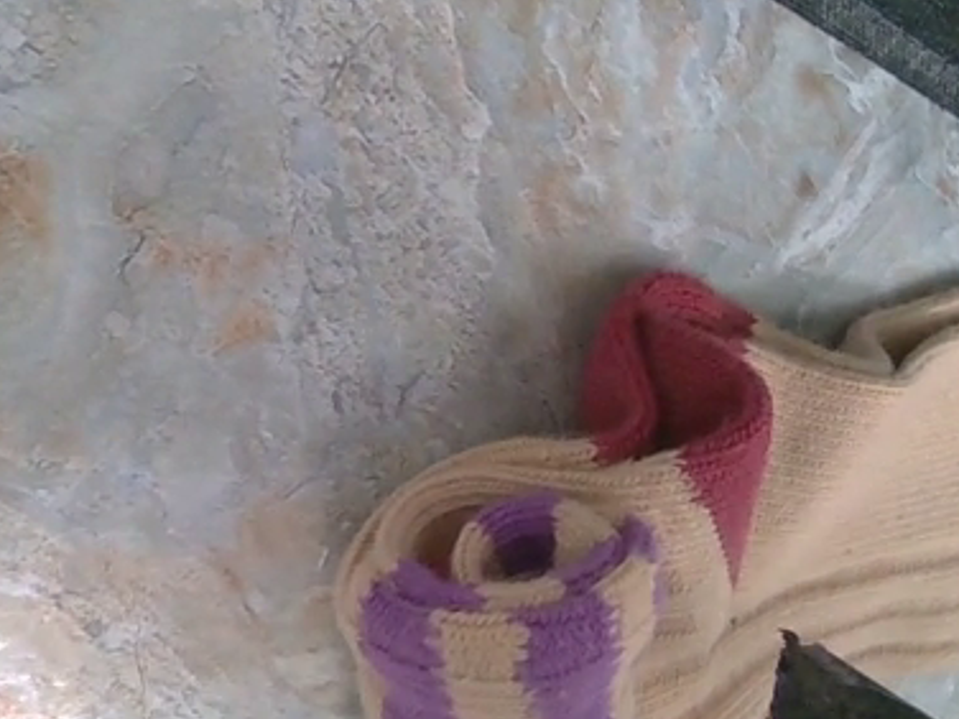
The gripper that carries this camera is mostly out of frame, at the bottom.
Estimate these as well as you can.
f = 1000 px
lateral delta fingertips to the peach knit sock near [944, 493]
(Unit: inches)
4 to the right

